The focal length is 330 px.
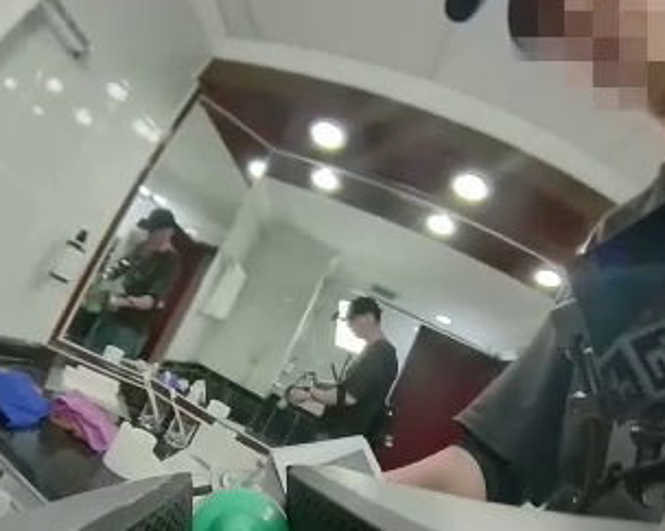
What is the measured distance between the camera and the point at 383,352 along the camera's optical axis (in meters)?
2.261

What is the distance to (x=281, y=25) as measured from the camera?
97.6 cm

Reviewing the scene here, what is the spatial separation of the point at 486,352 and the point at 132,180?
8.317 feet

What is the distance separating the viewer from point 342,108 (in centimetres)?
104.3

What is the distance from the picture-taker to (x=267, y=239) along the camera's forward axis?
2660 mm

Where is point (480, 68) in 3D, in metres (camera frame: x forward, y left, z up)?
(0.903, -0.441, 0.553)

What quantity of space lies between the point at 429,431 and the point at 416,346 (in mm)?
611

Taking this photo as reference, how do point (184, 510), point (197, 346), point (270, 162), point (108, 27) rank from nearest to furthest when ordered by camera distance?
point (184, 510), point (108, 27), point (270, 162), point (197, 346)

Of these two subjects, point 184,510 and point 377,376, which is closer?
point 184,510

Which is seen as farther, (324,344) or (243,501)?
(324,344)

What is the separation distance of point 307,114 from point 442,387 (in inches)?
80.76

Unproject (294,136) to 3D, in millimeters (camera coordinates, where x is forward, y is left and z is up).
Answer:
(1215, 126, 483)

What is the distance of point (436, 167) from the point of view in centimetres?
111.2

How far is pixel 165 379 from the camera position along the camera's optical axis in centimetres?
102.1

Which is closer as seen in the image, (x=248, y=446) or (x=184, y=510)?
(x=184, y=510)

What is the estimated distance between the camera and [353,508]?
7.1 centimetres

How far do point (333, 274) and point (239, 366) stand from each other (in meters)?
1.039

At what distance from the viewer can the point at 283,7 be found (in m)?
0.909

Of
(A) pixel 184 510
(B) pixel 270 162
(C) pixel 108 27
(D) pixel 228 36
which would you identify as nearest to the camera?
(A) pixel 184 510

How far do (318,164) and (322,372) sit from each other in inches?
63.97

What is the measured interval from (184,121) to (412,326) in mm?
2101

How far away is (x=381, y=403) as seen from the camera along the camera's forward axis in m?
2.207

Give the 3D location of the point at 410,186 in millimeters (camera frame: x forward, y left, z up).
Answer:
(1241, -286, 284)
